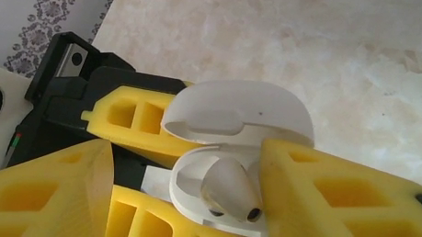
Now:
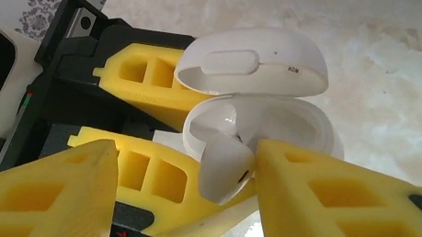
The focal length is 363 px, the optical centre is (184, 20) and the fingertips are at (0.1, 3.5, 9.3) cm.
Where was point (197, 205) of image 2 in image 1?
out of view
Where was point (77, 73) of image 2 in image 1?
[66, 117]
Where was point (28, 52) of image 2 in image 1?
[18, 91]
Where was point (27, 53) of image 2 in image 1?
[16, 93]
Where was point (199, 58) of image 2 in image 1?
[185, 113]
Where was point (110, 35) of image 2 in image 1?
[99, 77]
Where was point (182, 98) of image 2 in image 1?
[170, 145]
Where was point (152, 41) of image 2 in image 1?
[141, 84]
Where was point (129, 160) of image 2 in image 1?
[116, 210]
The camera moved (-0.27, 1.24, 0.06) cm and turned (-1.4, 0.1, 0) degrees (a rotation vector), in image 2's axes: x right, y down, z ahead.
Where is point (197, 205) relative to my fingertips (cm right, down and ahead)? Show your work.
Match in image 1: out of view, so can't triangulate
Estimated depth ≈ 9.8 cm
Right of the camera = (x − centre x) × depth / focal length = (197 − 184) × 9.8 / 363 = 0.4 cm
Down from the camera = (y − centre y) × depth / focal length = (205 − 20) × 9.8 / 363 = 5.0 cm
Offset = (right, down, depth) − fingertips = (0.4, 5.0, 9.8) − (0.1, 3.5, 9.3) = (0.3, 1.5, 0.5) cm
Is that point where the fingertips would close? maybe
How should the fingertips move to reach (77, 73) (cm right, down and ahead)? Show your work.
Match in image 1: (66, 117)
Lens distortion: small
Without the rotation = (66, 117) rotated by (1.4, -0.1, 0) degrees = (66, 108)
Shift in y = 108 − 73 = 35 px
Pixels from centre = 108 − 20 = 88 px
Depth = (focal length × move down − pixels from centre × move ahead) / shift = (363 × 1.24 − 88 × 0.06) / 35 = (450.12 − 5.28) / 35 = 444.84 / 35 = 12.7 cm
Right of the camera = (x − centre x) × depth / focal length = (77 − 184) × 12.7 / 363 = -3.7 cm
Down from the camera = (y − centre y) × depth / focal length = (73 − 20) × 12.7 / 363 = 1.9 cm
Offset = (right, down, depth) − fingertips = (-3.7, 1.9, 12.7) − (0.1, 3.5, 9.3) = (-3.8, -1.6, 3.4) cm
Is that point where the fingertips would close? no
